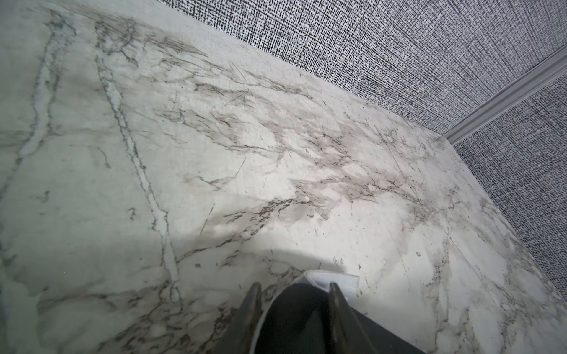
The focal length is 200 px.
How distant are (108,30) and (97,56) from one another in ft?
0.111

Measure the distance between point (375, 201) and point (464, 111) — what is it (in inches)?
22.94

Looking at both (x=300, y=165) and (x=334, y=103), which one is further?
(x=334, y=103)

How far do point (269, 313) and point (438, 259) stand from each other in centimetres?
23.6

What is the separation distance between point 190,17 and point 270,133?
0.166 m

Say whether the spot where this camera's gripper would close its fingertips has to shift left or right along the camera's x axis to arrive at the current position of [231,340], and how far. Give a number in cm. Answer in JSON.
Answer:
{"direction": "left", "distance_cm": 1.8}

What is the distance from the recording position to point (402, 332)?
6.03 inches

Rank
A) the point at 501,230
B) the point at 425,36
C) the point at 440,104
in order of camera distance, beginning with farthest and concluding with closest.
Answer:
the point at 440,104 → the point at 501,230 → the point at 425,36

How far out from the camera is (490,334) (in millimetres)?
211

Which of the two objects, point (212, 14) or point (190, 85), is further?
point (212, 14)

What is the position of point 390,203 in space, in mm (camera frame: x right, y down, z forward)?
(123, 25, 242)

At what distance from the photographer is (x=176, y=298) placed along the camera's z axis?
0.095m

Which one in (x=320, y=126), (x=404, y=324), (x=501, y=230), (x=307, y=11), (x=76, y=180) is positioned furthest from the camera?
(x=501, y=230)

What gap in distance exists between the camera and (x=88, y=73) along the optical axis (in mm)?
128

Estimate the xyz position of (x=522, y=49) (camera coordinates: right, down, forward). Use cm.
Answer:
(53.1, -28.2, 45.1)

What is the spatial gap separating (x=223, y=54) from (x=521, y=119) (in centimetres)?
76.2

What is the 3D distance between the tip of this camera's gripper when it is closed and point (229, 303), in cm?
3.5

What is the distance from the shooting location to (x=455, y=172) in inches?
17.94

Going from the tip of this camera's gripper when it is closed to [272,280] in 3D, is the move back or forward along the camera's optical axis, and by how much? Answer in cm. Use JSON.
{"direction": "forward", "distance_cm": 2.7}

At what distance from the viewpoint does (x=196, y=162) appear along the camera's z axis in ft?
0.447

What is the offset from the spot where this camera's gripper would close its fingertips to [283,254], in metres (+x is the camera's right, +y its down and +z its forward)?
(-0.004, -0.003, 0.040)

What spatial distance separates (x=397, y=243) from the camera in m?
0.207

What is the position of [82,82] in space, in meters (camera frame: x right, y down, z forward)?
(-0.128, -0.057, 0.123)

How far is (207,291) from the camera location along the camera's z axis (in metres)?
0.102

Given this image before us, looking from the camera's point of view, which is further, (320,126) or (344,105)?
(344,105)

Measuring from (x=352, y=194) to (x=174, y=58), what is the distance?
209mm

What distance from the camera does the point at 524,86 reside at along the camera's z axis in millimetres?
520
